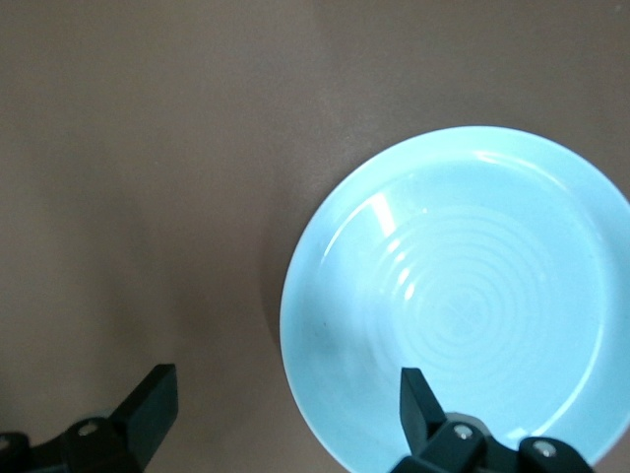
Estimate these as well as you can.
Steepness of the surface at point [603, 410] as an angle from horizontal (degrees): 31
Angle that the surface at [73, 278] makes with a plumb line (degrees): 90
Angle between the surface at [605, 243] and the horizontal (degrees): 24
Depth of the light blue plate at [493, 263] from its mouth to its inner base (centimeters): 1.2
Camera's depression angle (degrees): 87
